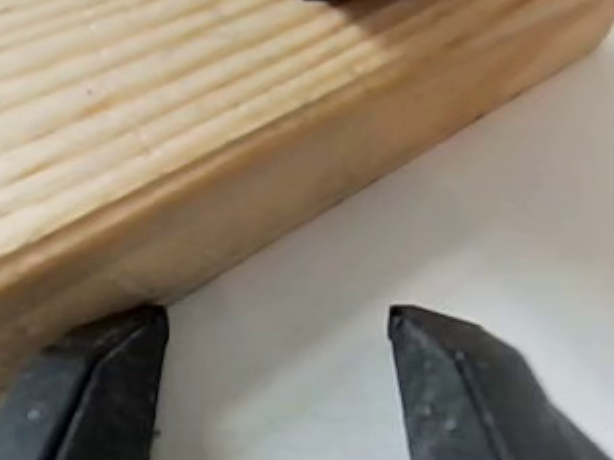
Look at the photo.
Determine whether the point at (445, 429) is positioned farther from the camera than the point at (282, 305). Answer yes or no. No
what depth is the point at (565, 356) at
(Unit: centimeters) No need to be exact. About 11 cm from the camera.
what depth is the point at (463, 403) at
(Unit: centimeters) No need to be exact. 7 cm, roughly.
